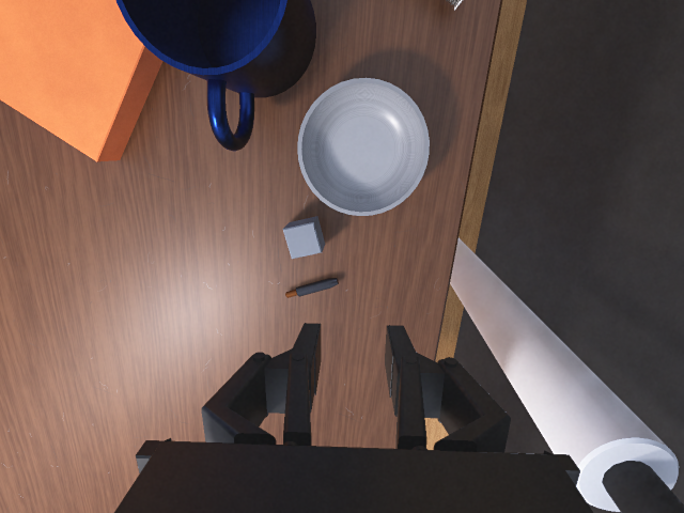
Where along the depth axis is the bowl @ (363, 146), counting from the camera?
Depth: 0.254 m.
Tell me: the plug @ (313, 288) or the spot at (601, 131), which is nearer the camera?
The plug @ (313, 288) is nearer.
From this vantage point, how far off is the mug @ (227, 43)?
About 0.238 m from the camera.
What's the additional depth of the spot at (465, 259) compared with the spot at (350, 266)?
Roughly 0.492 m.
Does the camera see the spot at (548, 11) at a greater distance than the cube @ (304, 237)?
Yes
